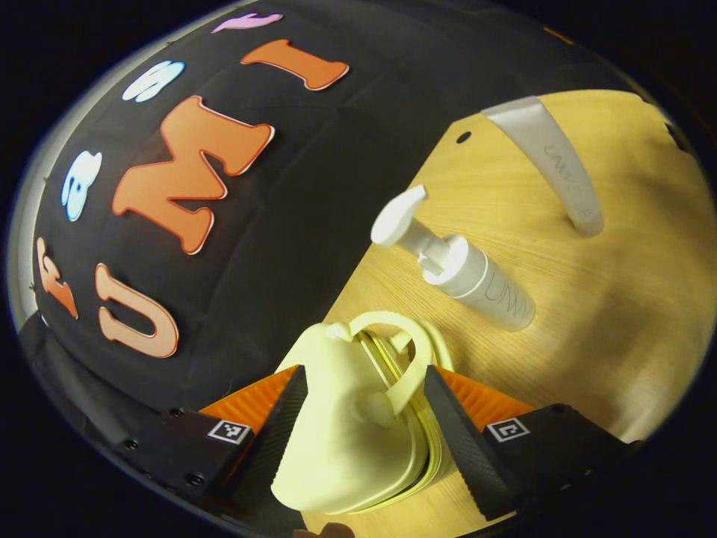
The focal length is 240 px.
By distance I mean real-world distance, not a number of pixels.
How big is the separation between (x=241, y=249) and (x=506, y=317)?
1.861 feet

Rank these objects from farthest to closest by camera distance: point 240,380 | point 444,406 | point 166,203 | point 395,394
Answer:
point 240,380 > point 166,203 > point 395,394 > point 444,406

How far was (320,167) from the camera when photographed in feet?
1.78

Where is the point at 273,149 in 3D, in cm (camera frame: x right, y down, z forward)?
(-20.5, -32.8, 48.4)

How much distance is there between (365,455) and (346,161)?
632mm

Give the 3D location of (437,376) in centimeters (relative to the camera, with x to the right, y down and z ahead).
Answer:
(4.5, 7.0, 11.9)

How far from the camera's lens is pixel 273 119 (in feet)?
1.44

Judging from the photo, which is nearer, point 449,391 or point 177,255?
point 449,391

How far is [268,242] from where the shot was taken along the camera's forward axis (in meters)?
0.56

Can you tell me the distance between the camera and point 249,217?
527 millimetres

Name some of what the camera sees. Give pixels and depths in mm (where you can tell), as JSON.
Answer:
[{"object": "small pale yellow suitcase", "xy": [353, 418]}, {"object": "pump bottle", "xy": [476, 273], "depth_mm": 166}, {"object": "white tube", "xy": [551, 161]}]

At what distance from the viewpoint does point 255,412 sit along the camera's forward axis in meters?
0.08

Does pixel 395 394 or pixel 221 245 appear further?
pixel 221 245

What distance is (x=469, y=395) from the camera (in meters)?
0.10

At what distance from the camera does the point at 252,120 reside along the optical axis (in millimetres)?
425

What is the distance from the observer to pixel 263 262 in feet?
1.88

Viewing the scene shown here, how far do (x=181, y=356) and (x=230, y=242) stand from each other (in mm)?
419

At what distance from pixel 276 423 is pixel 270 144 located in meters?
0.60
